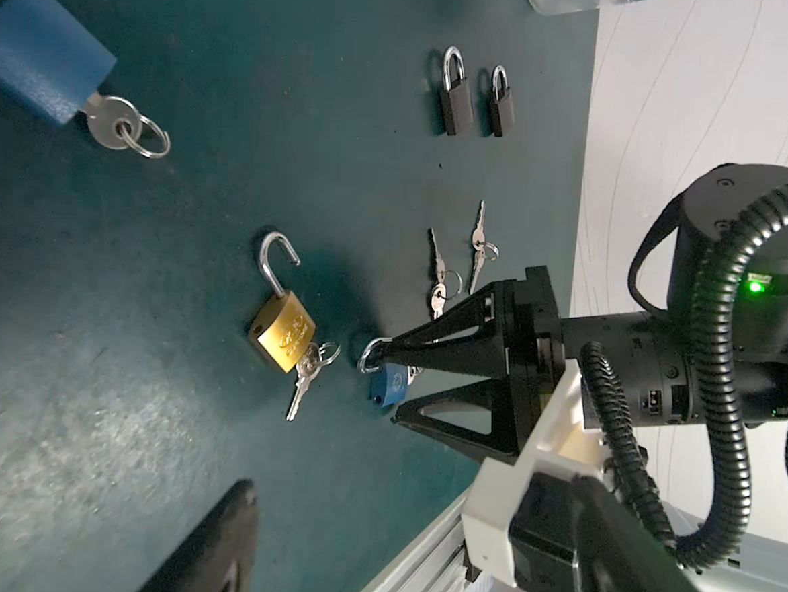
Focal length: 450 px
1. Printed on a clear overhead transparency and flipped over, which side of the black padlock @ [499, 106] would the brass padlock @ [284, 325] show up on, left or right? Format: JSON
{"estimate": "right"}
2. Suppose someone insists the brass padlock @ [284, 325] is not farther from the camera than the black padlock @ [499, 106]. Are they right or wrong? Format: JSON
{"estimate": "right"}
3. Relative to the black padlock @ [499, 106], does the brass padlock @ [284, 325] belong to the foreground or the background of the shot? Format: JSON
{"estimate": "the foreground"}
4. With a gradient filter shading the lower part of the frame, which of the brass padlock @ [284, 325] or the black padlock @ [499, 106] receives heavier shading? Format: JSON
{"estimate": "the brass padlock"}
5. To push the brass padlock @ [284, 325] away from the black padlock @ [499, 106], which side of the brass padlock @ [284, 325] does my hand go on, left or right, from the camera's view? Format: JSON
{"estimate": "right"}
